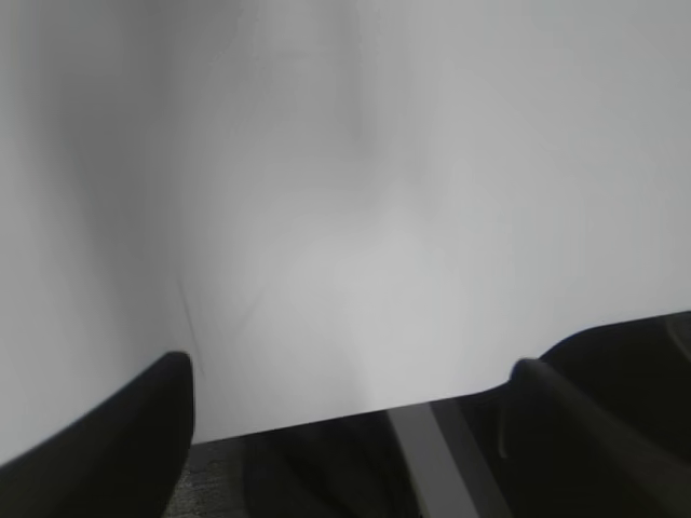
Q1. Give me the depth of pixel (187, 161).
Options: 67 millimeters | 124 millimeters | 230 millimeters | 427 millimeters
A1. 230 millimeters

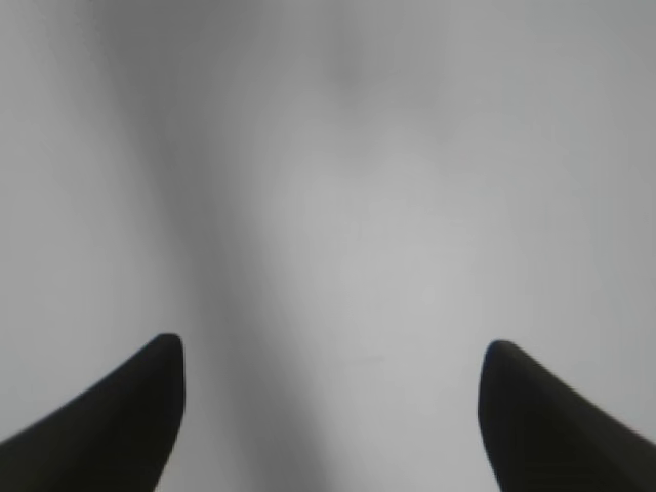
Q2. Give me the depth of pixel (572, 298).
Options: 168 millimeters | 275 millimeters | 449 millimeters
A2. 275 millimeters

